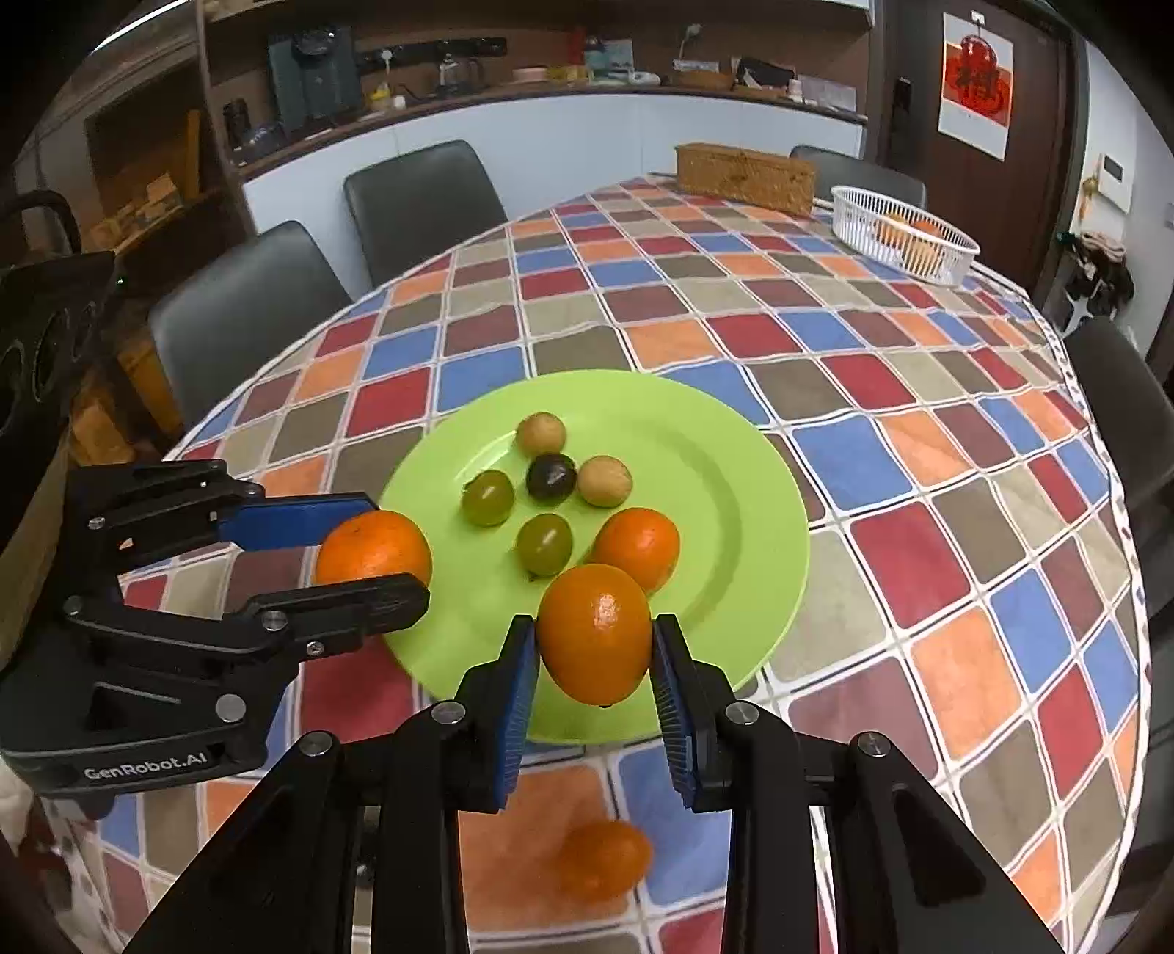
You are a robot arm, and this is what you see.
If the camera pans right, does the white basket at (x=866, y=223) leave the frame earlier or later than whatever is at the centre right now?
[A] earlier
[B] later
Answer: [B] later
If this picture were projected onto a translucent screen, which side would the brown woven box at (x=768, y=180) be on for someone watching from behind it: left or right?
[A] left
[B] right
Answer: [A] left
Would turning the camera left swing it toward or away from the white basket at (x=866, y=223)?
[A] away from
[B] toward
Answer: [A] away from
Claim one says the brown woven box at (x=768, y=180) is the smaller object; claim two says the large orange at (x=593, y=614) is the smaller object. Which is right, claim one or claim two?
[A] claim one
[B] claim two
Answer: [B] claim two
